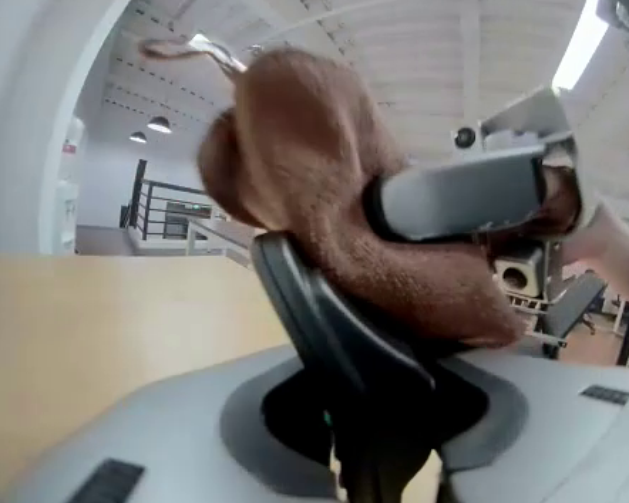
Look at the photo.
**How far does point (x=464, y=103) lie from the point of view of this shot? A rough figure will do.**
1.8m

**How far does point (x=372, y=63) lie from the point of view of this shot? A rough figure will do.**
1.9m

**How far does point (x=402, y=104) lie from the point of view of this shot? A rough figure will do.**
2.5m

